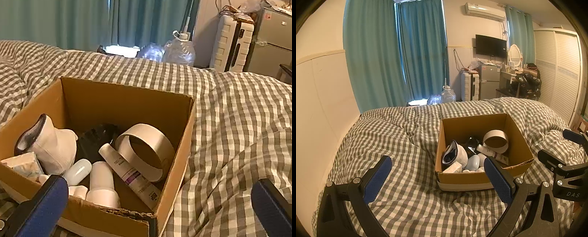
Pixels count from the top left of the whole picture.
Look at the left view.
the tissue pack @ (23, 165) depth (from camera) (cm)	24.5
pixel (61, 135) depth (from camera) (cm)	30.6
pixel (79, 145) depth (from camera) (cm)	32.6
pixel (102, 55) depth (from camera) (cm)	55.0
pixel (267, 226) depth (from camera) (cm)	8.0
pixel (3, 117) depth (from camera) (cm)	37.6
